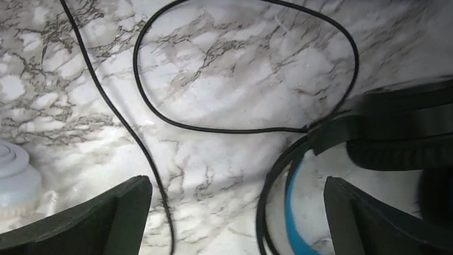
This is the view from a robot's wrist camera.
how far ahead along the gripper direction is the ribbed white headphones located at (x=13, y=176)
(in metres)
0.052 metres

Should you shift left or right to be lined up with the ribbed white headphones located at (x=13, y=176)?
Left

